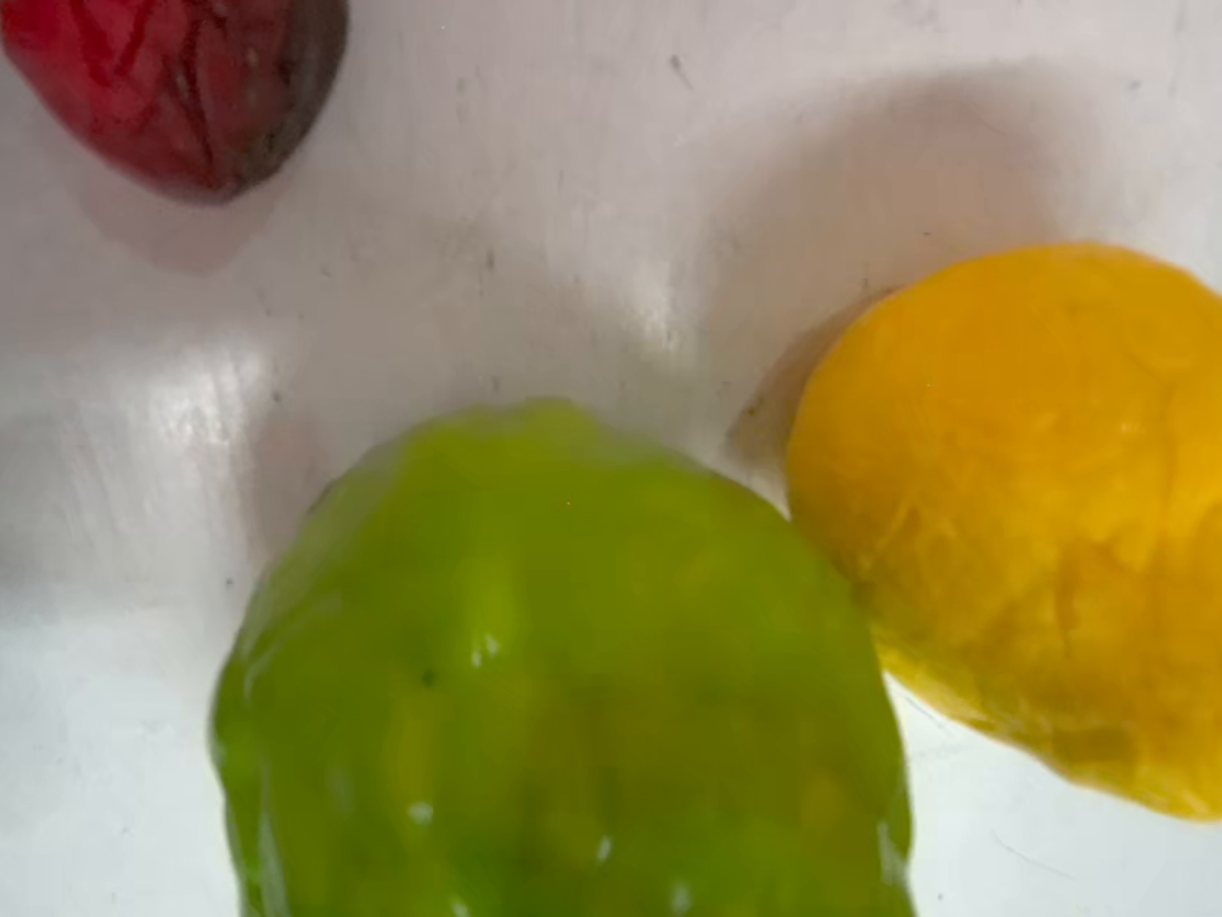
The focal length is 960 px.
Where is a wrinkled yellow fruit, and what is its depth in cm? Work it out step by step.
Pixel: (1046, 464)
Edges: (1029, 751), (1067, 246)
Apparent size = sqrt((1067 - 1029)^2 + (751 - 246)^2) = 506 px
Real size ≈ 5.1 cm
Depth = focal length * real size / apparent size = 960 * 5.1 / 506 = 9.7 cm
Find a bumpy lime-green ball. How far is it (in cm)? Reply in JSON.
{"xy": [558, 734], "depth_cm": 7.6}
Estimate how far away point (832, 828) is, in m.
0.080
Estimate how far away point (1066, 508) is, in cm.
9.1
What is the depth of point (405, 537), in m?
0.089
